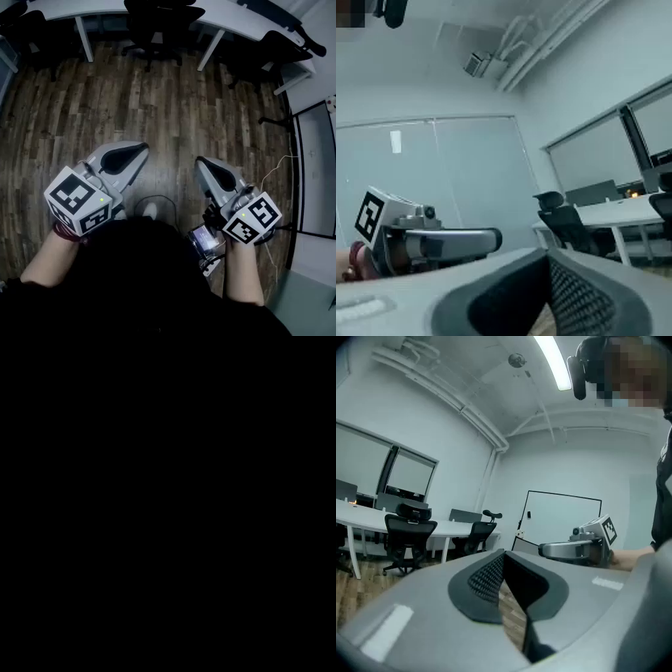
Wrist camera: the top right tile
Quick one: depth of the spot at pixel column 535, row 91? No need to be exact. Don't use digits.
Answer: Two hundred sixty-three centimetres
How much more depth does the spot at pixel column 607, row 188 have than the spot at pixel column 478, row 236? No need to be exact. Don't use digits.
Answer: One hundred sixty-five centimetres
What's the depth to the spot at pixel column 621, row 157? No need to be exact. Don't use digits.
Answer: One hundred seventy-nine centimetres
does the spot at pixel column 393, row 76 exceed 400 centimetres in distance from the camera
Yes or no?
Answer: No
Check whether the distance from the camera to the spot at pixel column 456, row 193 is below 90 centimetres. Yes or no?
Answer: No
